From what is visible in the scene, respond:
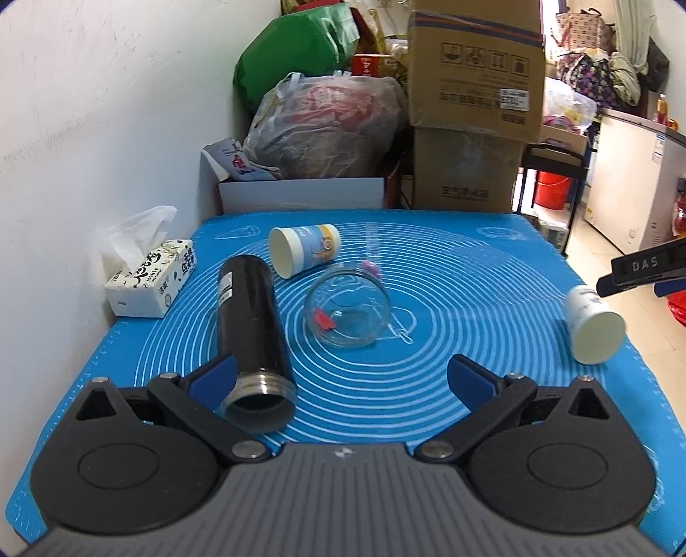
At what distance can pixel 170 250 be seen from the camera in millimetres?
402

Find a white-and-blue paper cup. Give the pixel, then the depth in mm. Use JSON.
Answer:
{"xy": [303, 248], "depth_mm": 407}

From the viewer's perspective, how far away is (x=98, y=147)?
1.010 ft

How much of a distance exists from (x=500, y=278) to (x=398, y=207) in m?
0.351

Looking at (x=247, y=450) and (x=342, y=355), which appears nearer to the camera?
(x=247, y=450)

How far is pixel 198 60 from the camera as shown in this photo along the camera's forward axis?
1.676 ft

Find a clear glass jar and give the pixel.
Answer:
(346, 311)

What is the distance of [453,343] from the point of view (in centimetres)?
31.5

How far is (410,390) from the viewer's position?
269 millimetres

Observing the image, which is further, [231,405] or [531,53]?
[531,53]

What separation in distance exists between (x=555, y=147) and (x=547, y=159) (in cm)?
4.1

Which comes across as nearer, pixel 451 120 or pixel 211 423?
pixel 211 423

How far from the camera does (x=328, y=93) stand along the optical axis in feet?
2.009

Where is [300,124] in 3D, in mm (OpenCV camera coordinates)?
(-95, -337, 632)

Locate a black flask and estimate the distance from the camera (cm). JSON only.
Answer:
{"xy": [250, 312], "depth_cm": 27.3}

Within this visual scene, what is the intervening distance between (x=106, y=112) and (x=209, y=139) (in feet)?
1.072

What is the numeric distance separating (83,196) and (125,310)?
0.163 meters

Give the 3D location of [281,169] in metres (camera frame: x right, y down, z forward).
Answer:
(-0.135, -0.236, 0.647)

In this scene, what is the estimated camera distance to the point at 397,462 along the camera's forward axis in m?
0.055

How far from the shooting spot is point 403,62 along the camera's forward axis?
837 millimetres
